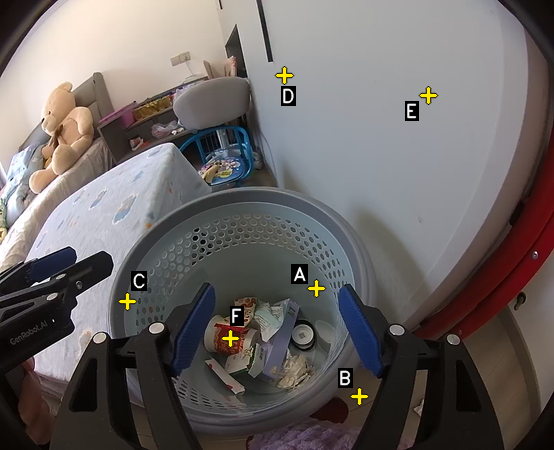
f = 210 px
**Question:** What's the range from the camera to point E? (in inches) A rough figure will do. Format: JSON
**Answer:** {"value_in": 4}

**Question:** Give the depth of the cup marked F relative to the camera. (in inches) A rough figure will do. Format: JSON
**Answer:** {"value_in": 12}

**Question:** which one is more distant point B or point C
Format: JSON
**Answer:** {"value": "point B"}

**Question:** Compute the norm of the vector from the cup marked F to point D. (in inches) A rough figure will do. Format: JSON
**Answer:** {"value_in": 21}

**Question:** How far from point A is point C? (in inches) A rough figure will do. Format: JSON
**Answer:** {"value_in": 9}

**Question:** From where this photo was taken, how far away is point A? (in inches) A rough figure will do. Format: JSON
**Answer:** {"value_in": 11}

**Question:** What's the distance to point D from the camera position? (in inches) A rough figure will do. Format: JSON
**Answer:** {"value_in": 15}

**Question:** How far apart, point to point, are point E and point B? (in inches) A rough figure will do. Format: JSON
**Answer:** {"value_in": 25}

